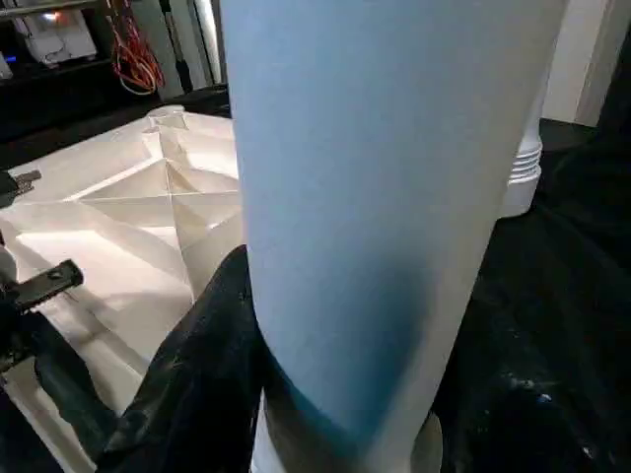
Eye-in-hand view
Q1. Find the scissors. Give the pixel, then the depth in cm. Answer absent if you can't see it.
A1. absent

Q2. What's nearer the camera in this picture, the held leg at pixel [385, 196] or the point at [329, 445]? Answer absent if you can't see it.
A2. The held leg at pixel [385, 196]

